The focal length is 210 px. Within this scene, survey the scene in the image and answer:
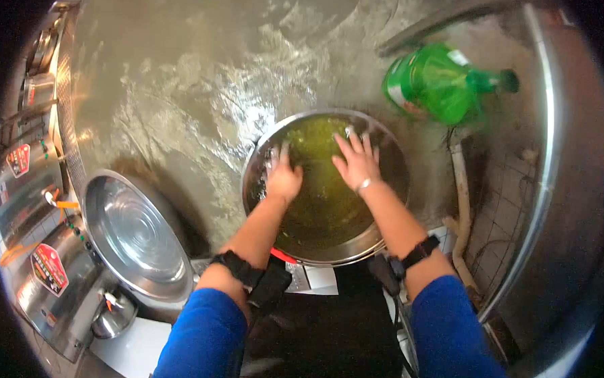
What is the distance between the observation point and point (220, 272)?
0.751 feet

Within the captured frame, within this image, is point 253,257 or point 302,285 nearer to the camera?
point 253,257

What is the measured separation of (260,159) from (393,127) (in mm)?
524

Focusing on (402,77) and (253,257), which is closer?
(253,257)

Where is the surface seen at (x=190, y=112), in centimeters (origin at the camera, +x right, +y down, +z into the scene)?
(-40.1, -27.8, 63.3)

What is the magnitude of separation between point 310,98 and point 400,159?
382mm

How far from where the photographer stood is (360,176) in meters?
0.38

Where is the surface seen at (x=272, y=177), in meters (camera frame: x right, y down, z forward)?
(-0.058, -0.022, 0.407)

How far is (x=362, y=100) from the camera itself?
2.063 feet

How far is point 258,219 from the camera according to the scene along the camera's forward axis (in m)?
0.32

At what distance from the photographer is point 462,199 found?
65.9 cm

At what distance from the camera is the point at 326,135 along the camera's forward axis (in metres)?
0.49

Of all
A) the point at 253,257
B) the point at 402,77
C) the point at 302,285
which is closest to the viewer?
the point at 253,257

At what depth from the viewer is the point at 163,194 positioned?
2.482ft

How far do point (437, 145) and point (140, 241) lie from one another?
1.41m

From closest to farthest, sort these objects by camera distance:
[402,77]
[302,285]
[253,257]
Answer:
[253,257]
[402,77]
[302,285]

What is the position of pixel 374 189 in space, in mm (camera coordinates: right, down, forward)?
(134, 1, 366)

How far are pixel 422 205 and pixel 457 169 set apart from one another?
0.27 metres

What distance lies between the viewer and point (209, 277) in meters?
0.22

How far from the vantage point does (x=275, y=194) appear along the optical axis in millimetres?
366

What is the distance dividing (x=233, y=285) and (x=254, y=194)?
256 mm

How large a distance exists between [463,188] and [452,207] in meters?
0.16
